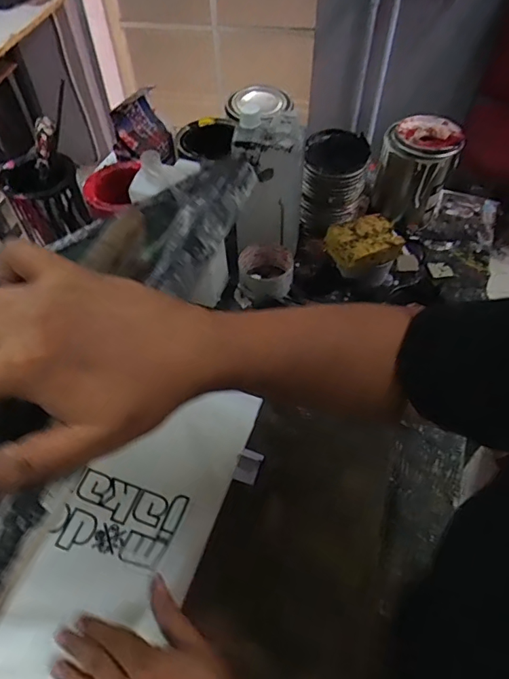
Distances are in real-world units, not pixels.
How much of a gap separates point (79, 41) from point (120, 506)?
2.13 metres

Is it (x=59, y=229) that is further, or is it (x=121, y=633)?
(x=59, y=229)

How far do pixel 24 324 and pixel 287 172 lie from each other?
498mm

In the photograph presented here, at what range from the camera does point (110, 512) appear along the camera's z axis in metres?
0.55

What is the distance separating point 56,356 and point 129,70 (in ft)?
7.90

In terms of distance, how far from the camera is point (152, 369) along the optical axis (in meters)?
0.25

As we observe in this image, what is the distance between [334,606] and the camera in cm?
70.8

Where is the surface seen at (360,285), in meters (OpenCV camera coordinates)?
(0.166, -0.084, 0.735)

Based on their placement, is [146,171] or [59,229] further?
[59,229]

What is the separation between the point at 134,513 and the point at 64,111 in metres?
2.20

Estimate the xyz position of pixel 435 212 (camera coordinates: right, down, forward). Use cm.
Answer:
(33.2, -23.2, 86.4)

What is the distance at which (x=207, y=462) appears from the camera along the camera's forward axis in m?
0.58

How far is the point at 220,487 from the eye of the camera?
571mm

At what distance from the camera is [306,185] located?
715 mm

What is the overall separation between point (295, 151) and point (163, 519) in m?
0.48

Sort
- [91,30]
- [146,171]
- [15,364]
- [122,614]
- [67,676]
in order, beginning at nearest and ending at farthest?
[15,364] → [67,676] → [122,614] → [146,171] → [91,30]

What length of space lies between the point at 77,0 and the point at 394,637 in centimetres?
231.7

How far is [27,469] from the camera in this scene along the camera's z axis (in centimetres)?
21.2

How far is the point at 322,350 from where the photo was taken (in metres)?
0.36

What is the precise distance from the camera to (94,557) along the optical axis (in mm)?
514

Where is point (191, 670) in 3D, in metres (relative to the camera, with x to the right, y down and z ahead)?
(-0.048, 0.253, 0.360)

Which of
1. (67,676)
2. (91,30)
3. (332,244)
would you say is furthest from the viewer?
(91,30)

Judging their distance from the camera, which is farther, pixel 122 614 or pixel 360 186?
pixel 360 186
